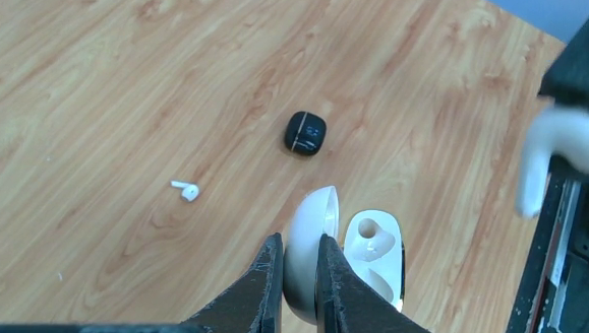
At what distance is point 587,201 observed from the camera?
546 millimetres

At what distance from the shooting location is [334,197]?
16.0cm

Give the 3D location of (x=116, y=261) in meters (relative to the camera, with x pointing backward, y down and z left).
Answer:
(-0.416, 0.091, 0.169)

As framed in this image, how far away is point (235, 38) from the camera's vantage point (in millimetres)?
577

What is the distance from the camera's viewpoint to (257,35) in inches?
23.10

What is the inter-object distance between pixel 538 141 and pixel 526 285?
0.462 meters

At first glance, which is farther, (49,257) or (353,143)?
(353,143)

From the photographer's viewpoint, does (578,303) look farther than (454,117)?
No

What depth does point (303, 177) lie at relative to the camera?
0.497 m

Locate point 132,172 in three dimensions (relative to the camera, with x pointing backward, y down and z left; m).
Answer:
(-0.463, 0.006, 0.168)

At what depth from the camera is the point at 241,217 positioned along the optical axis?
18.11 inches

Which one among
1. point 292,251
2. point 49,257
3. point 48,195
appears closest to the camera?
point 292,251

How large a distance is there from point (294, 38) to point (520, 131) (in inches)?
13.02

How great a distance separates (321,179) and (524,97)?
341 millimetres

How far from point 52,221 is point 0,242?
0.046 metres

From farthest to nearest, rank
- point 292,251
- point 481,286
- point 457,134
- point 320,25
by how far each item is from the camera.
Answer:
point 320,25
point 457,134
point 481,286
point 292,251

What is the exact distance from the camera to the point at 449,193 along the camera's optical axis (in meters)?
0.522

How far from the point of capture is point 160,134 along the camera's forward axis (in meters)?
0.490

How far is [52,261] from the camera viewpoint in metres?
0.405

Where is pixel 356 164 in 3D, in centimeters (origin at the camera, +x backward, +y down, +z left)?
(-51.8, -0.1, -7.3)

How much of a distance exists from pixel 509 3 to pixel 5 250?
793 millimetres

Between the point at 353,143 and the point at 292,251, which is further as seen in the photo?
the point at 353,143

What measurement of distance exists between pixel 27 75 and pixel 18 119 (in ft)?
0.188
